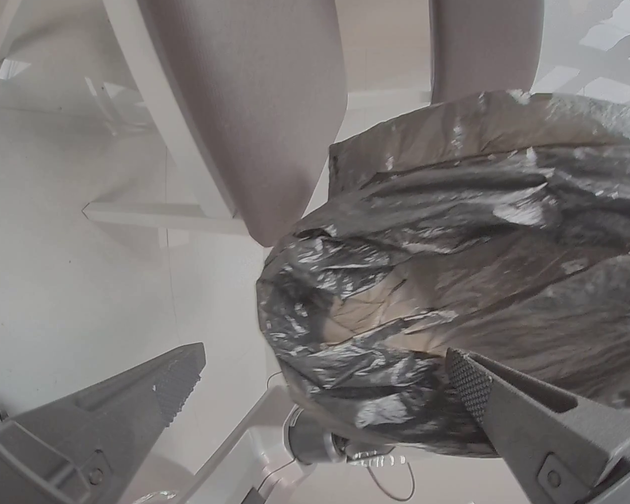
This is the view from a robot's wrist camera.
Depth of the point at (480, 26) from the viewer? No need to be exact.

I'd say 11 inches.

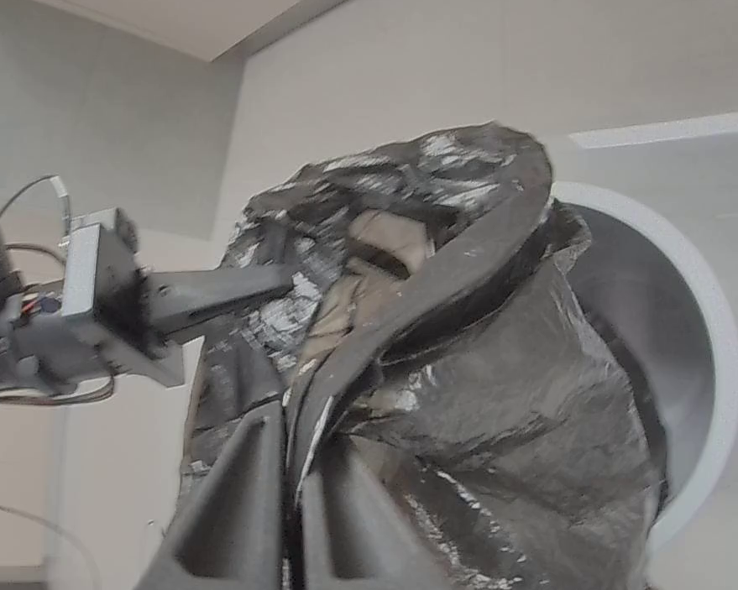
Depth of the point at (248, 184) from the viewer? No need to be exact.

I'd say 38 inches.

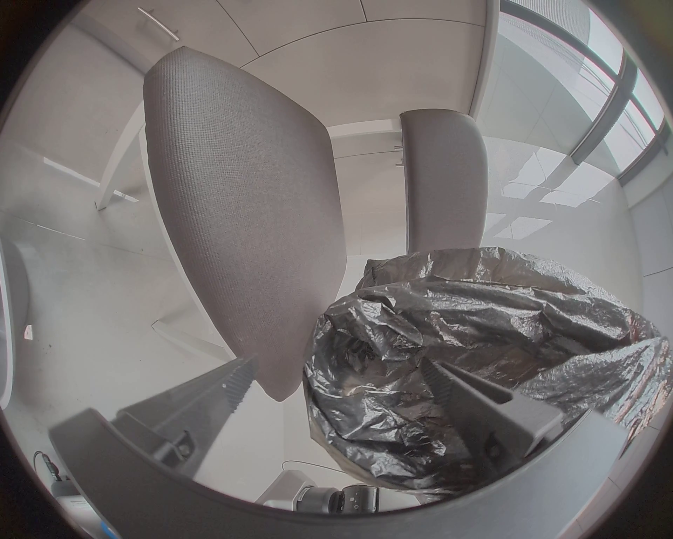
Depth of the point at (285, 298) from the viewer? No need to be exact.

I'd say 7 inches.

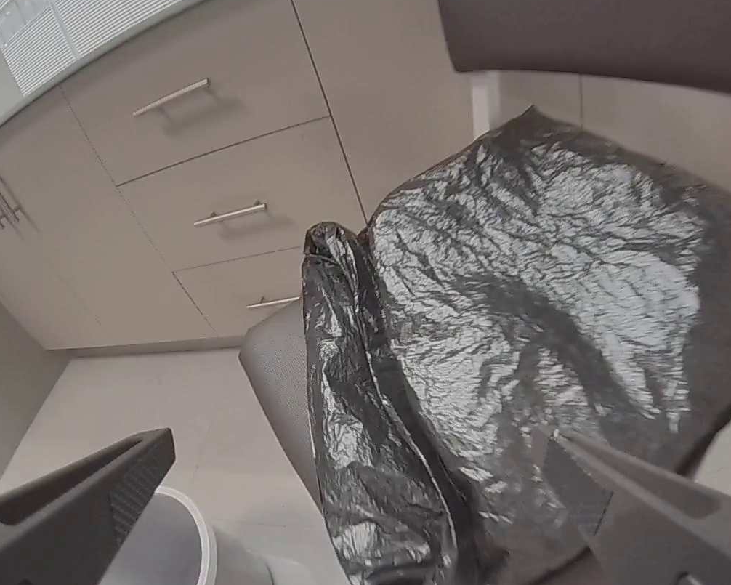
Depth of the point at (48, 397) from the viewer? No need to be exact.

I'd say 41 inches.

